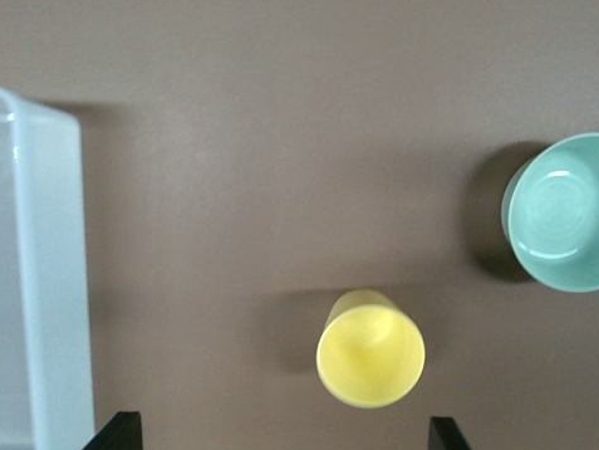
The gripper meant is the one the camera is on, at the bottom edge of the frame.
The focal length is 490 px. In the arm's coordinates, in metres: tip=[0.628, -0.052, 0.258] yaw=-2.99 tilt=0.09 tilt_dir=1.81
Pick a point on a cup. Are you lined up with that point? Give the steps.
Cup: pixel (371, 355)
Where the gripper would land: (302, 279)
Offset right in the image ~ 0.059 m
Offset up in the image ~ -0.067 m
Image right, in the arm's axes = (cos(yaw), sin(yaw)) = (cos(-2.99), sin(-2.99)) = (-0.989, -0.151)
Image up, in the arm's axes = (-sin(yaw), cos(yaw)) = (0.151, -0.989)
Move = offset right * image right + offset up * image up = 0.059 * (-0.989, -0.151) + (-0.067) * (0.151, -0.989) = (-0.068, 0.057) m
Goal = tip + move = (0.628, -0.052) + (-0.068, 0.057) = (0.560, 0.005) m
Length of the move = sqrt((-0.068)**2 + 0.057**2) = 0.089 m
Lined up (within 0.02 m)? 0.089 >= 0.02, so no
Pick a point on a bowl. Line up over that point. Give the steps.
Bowl: pixel (584, 211)
Where the gripper would land: (302, 279)
Offset right in the image ~ 0.238 m
Offset up in the image ~ 0.054 m
Image right, in the arm's axes = (cos(yaw), sin(yaw)) = (cos(-2.99), sin(-2.99)) = (-0.989, -0.151)
Image up, in the arm's axes = (-sin(yaw), cos(yaw)) = (0.151, -0.989)
Move = offset right * image right + offset up * image up = 0.238 * (-0.989, -0.151) + 0.054 * (0.151, -0.989) = (-0.227, -0.089) m
Goal = tip + move = (0.628, -0.052) + (-0.227, -0.089) = (0.401, -0.141) m
Length of the move = sqrt((-0.227)**2 + (-0.089)**2) = 0.244 m
Lined up to begin with (within 0.02 m)? 0.244 >= 0.02, so no
